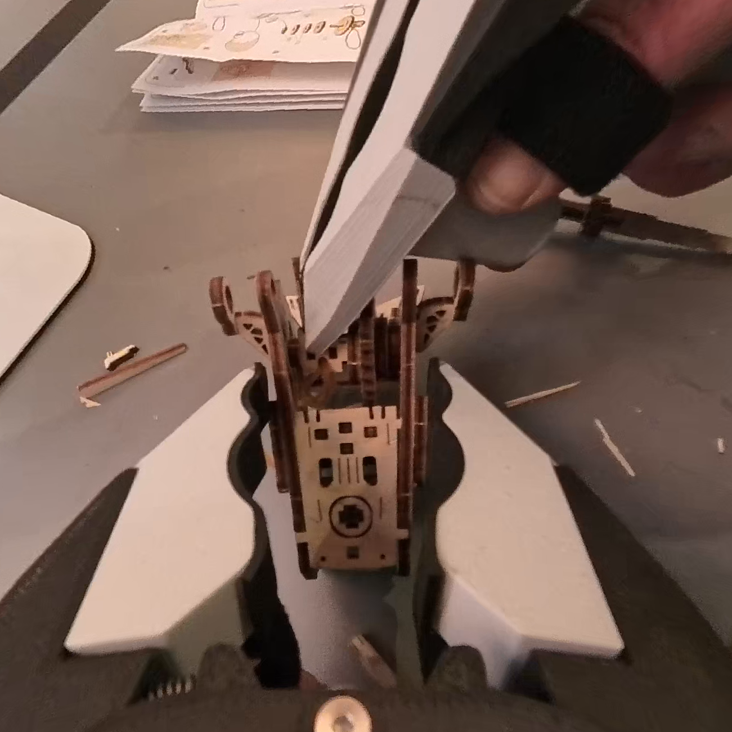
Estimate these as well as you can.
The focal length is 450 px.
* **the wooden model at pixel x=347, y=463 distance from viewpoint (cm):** 13
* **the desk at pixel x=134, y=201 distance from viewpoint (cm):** 27
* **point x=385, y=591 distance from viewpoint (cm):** 14
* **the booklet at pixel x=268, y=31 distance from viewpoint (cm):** 28
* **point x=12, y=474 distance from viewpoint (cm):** 19
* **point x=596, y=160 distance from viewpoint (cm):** 10
